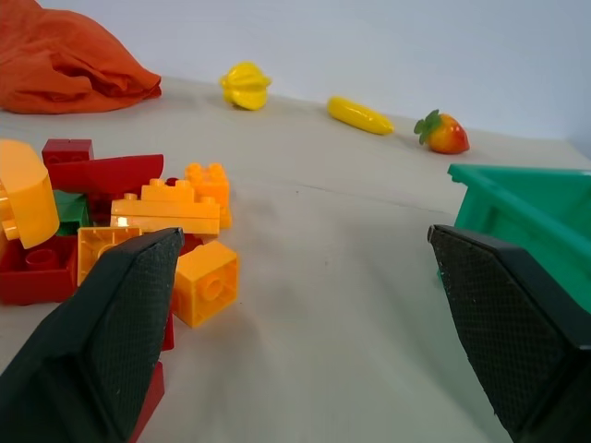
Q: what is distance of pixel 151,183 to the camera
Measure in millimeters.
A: 226 mm
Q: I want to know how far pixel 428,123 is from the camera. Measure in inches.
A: 20.1 in
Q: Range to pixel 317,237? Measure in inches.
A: 10.8 in
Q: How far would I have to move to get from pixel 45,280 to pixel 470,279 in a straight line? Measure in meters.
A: 0.180 m
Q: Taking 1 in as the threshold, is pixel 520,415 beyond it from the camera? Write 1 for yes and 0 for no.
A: 1
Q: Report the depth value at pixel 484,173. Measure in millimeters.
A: 223 mm
